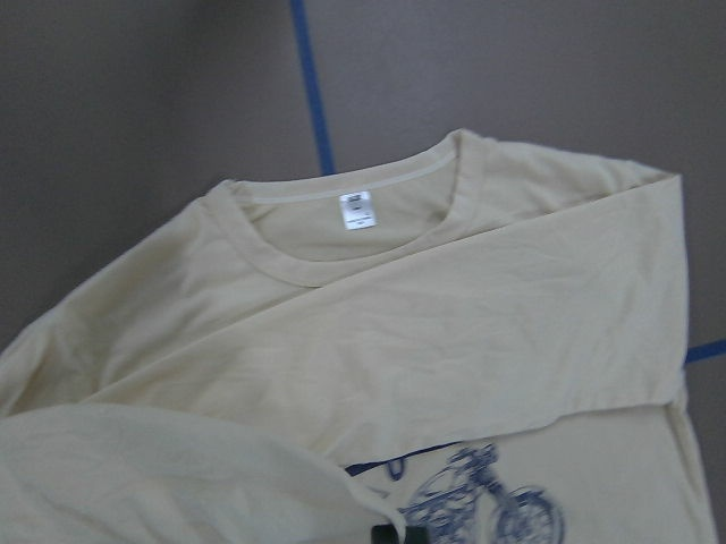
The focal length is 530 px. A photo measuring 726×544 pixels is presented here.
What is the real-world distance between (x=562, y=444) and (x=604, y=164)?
0.207m

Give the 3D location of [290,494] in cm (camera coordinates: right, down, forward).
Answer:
(-3.2, 9.6, 23.0)

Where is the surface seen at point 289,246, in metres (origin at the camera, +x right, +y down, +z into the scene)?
(-0.050, -0.020, 0.361)

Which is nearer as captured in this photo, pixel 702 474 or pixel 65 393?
pixel 65 393

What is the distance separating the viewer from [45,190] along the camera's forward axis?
0.352m

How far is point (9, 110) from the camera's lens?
1.167ft

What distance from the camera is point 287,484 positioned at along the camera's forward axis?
0.753ft

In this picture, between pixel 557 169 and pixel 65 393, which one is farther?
pixel 557 169

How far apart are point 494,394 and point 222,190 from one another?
0.768 feet

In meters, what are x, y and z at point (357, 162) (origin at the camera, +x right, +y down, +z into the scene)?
(-0.004, -0.080, 0.376)

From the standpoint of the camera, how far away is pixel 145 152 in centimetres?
36.2

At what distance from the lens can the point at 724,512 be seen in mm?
372

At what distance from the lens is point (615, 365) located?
1.235ft

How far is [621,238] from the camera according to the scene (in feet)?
1.280

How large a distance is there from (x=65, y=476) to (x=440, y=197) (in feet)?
0.926

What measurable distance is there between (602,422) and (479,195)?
0.599ft

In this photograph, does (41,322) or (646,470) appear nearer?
(41,322)

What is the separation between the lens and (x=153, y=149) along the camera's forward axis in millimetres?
363

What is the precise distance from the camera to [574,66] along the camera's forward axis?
40.4 centimetres

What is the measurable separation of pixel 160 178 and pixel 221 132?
5.3cm

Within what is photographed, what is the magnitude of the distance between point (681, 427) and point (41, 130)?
49.2 cm
